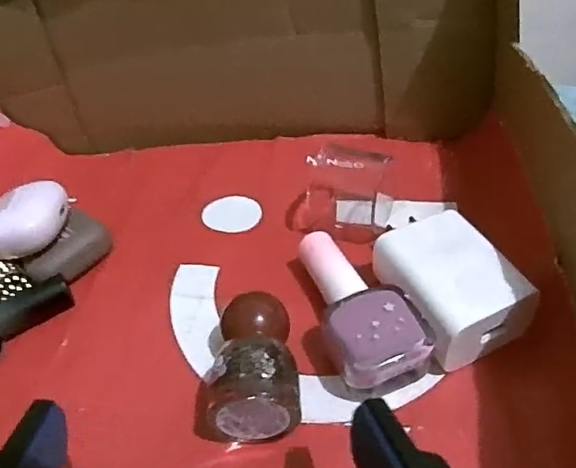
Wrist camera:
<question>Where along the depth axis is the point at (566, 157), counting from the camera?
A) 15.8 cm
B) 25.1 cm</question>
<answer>A) 15.8 cm</answer>
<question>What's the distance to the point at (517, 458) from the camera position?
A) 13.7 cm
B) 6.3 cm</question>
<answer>A) 13.7 cm</answer>
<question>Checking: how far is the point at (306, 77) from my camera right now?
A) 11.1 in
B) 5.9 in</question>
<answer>A) 11.1 in</answer>
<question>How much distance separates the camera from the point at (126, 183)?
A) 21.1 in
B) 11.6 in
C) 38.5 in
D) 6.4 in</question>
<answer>B) 11.6 in</answer>
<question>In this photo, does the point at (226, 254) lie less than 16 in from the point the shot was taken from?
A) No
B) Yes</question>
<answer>B) Yes</answer>
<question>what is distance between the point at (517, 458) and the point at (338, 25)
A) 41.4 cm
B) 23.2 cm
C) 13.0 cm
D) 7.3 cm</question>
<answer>B) 23.2 cm</answer>
